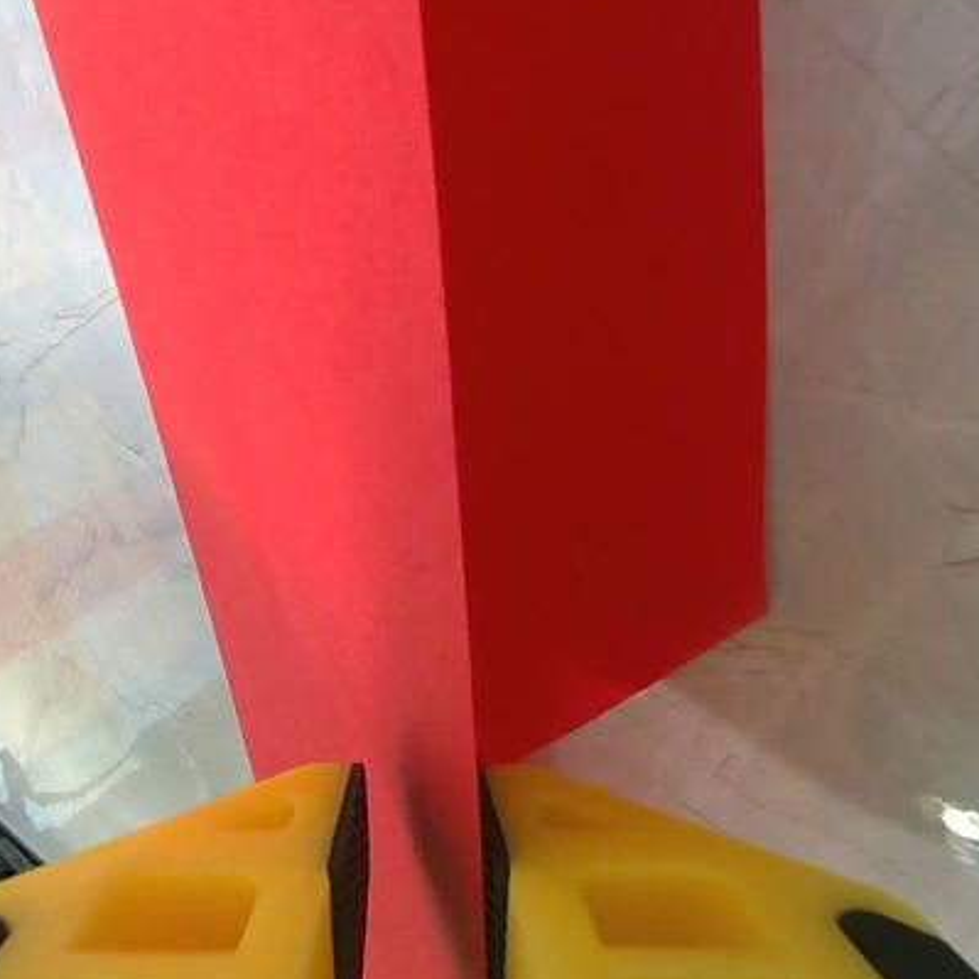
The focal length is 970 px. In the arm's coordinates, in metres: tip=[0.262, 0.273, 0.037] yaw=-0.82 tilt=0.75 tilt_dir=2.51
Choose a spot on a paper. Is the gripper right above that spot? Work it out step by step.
Paper: at (366, 226)
Going straight down, the gripper lands at: (416, 811)
Error right in the picture ≈ -0.003 m
Error up in the picture ≈ 0.058 m
Picture right, in the arm's axes = (cos(yaw), sin(yaw)) = (cos(-0.82), sin(-0.82)) = (0.682, -0.731)
Picture up, in the arm's axes = (-sin(yaw), cos(yaw)) = (0.731, 0.682)
Move = error right × picture right + error up × picture up = -0.003 × (0.682, -0.731) + 0.058 × (0.731, 0.682) = (0.040, 0.042) m
Goal = tip + move = (0.262, 0.273) + (0.040, 0.042) = (0.302, 0.315) m
Distance to move = √(0.040² + 0.042²) = 0.058 m
Lined up (within 0.02 m)? 0.058 ≥ 0.02, so no
